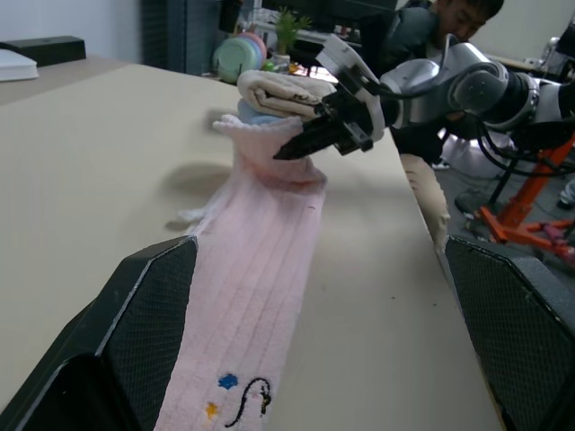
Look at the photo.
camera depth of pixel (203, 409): 19.3 centimetres
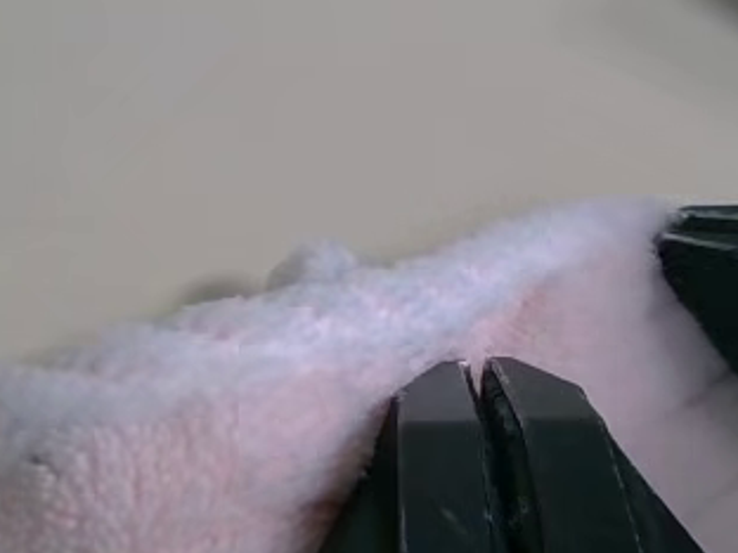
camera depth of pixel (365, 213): 15.0 centimetres
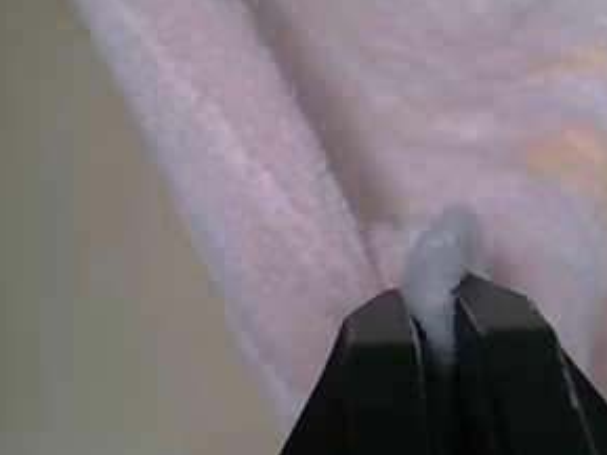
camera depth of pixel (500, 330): 7.4 centimetres
